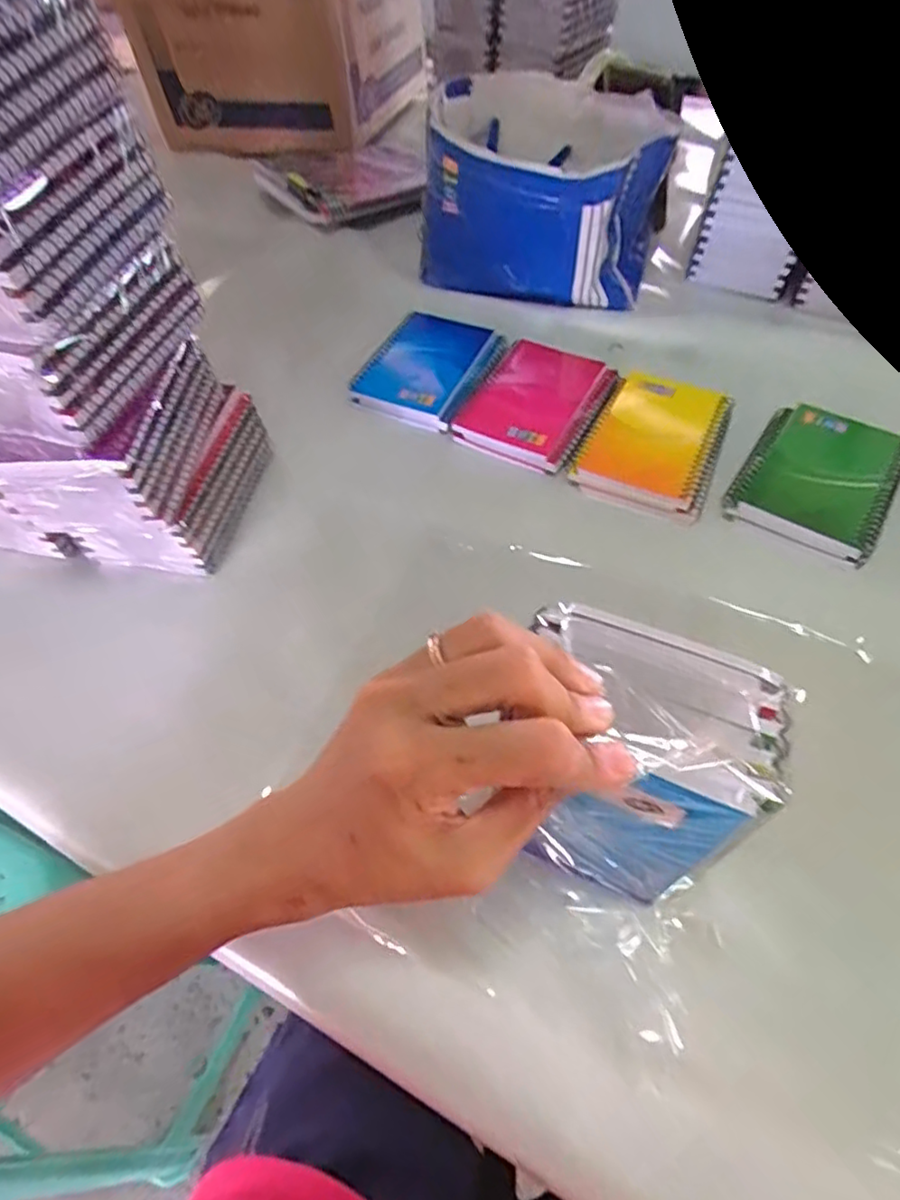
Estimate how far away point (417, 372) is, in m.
0.506
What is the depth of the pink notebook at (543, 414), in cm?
48.8
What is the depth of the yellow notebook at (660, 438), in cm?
46.2
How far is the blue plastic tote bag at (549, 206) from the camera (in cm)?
56.6
